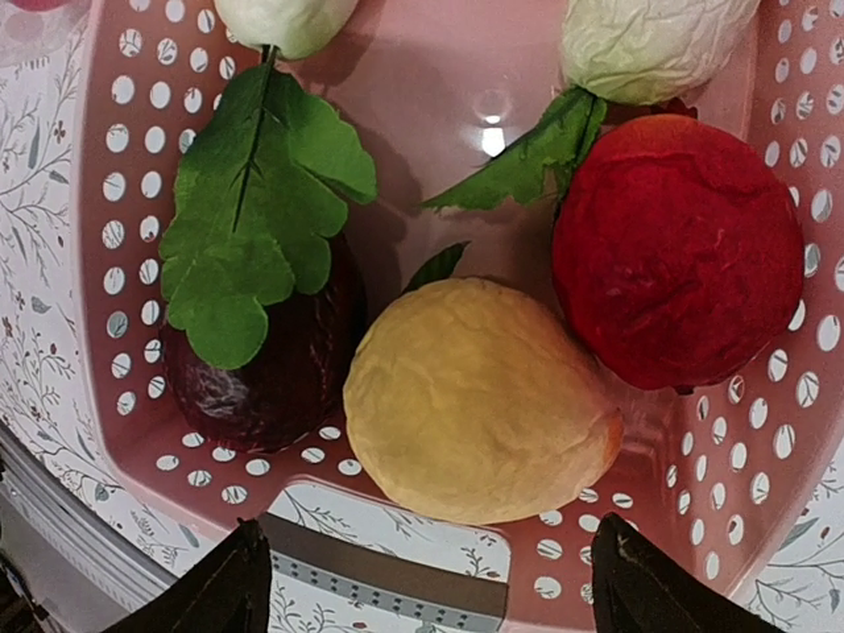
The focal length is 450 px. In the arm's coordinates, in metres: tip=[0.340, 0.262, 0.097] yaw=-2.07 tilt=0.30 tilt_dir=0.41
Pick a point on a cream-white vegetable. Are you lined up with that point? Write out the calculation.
Cream-white vegetable: pixel (634, 52)
Spot straight below the gripper: (442, 508)
Error right in the image ~ 0.048 m
Error up in the image ~ 0.115 m
Image right, in the arm's axes = (cos(yaw), sin(yaw)) = (cos(-2.07), sin(-2.07)) = (-0.479, -0.878)
Image up, in the arm's axes = (-sin(yaw), cos(yaw)) = (0.878, -0.479)
Move = error right * image right + error up * image up = 0.048 * (-0.479, -0.878) + 0.115 * (0.878, -0.479) = (0.078, -0.097) m
New position = tip + move = (0.340, 0.262) + (0.078, -0.097) = (0.418, 0.165) m
Distance to move = sqrt(0.078**2 + (-0.097)**2) = 0.124 m
Lined up (within 0.02 m)? 0.124 >= 0.02, so no
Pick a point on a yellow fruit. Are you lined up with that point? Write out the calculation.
Yellow fruit: pixel (484, 422)
Spot straight below the gripper: (442, 508)
Error right in the image ~ 0.009 m
Error up in the image ~ 0.025 m
Image right, in the arm's axes = (cos(yaw), sin(yaw)) = (cos(-2.07), sin(-2.07)) = (-0.479, -0.878)
Image up, in the arm's axes = (-sin(yaw), cos(yaw)) = (0.878, -0.479)
Move = error right * image right + error up * image up = 0.009 * (-0.479, -0.878) + 0.025 * (0.878, -0.479) = (0.018, -0.020) m
New position = tip + move = (0.340, 0.262) + (0.018, -0.020) = (0.358, 0.242) m
Distance to move = sqrt(0.018**2 + (-0.020)**2) = 0.027 m
Lined up (within 0.02 m)? 0.027 >= 0.02, so no
